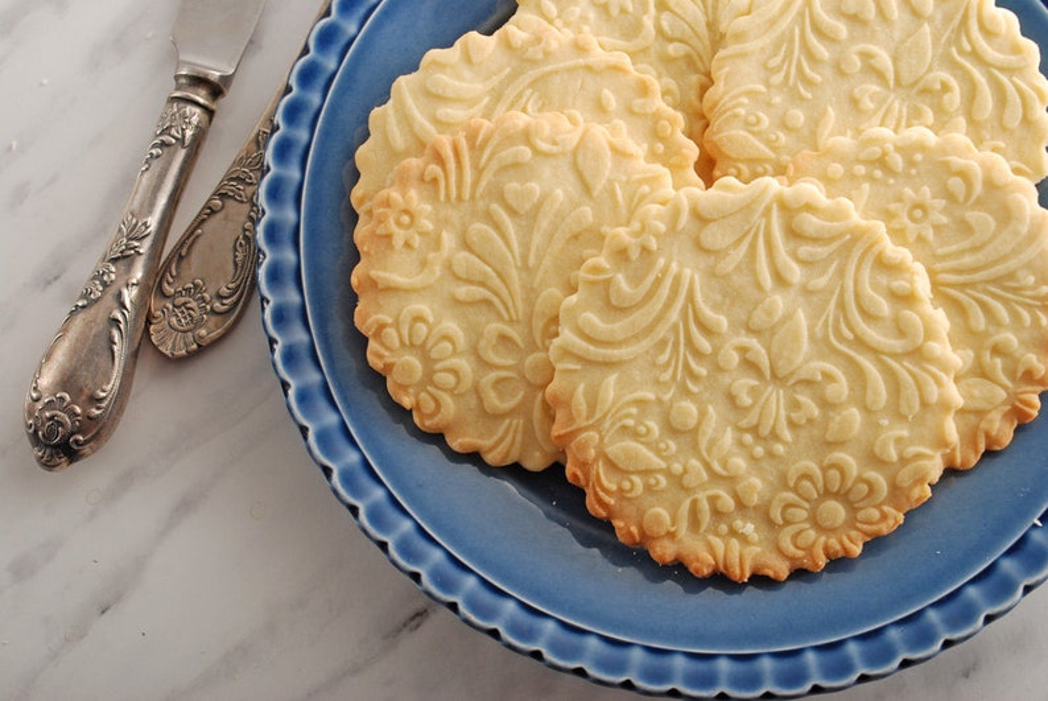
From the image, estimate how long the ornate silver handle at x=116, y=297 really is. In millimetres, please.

91 millimetres.

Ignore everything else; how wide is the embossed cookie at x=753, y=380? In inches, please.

3.0 inches.

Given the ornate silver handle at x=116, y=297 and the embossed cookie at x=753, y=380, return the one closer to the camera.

The embossed cookie.

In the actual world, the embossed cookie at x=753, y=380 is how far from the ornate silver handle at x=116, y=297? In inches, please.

5.5 inches.

